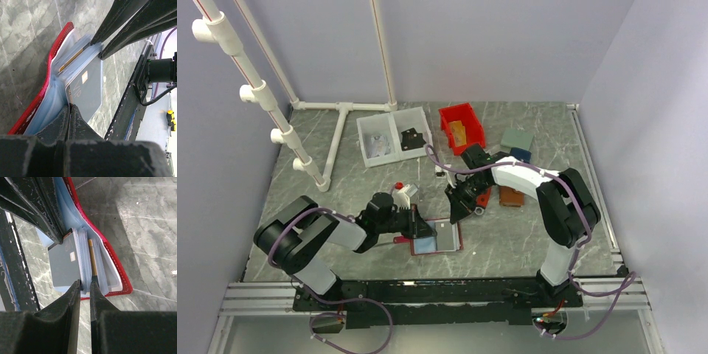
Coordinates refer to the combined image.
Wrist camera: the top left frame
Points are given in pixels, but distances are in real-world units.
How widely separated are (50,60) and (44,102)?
4.3cm

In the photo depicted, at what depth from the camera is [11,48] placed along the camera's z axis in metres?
0.13

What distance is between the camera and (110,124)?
282 mm

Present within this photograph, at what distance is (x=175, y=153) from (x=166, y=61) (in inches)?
27.28

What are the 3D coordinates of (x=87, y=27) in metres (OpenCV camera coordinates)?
(-0.002, -0.087, 0.227)

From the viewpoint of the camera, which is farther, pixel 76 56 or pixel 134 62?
pixel 134 62

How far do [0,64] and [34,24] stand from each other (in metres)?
0.05

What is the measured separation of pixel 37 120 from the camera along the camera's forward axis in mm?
117

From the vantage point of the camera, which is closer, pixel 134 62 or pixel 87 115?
pixel 87 115

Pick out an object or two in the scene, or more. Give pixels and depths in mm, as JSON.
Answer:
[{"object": "grey credit card", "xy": [86, 91], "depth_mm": 163}, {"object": "red card holder", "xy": [40, 99], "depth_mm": 124}]

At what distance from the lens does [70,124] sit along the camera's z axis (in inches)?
3.78

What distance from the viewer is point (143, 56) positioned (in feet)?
1.48

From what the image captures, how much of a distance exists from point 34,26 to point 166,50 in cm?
66.7

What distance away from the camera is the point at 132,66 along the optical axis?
0.38 metres

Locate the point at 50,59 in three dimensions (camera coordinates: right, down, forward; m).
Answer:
(-0.035, -0.027, 0.146)

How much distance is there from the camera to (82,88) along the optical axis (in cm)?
15.0

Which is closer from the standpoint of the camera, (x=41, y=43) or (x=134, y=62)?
(x=41, y=43)

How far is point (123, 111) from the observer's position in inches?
13.02
